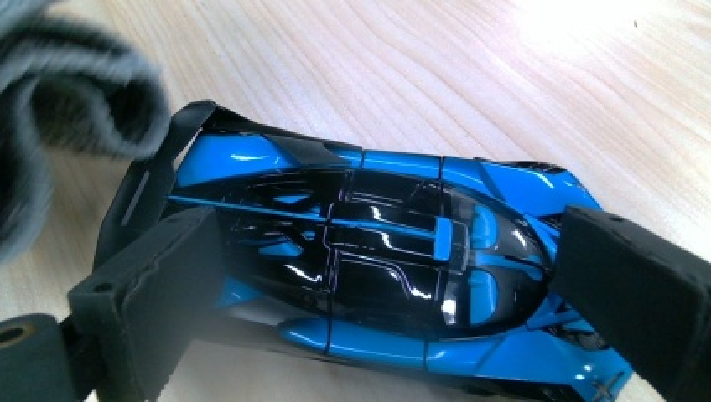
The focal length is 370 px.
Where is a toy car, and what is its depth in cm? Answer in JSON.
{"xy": [388, 247], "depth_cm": 9.1}
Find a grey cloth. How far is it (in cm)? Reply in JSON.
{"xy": [94, 104], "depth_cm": 9.7}
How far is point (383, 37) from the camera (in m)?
0.173
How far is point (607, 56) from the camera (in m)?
0.165
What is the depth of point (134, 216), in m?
0.099
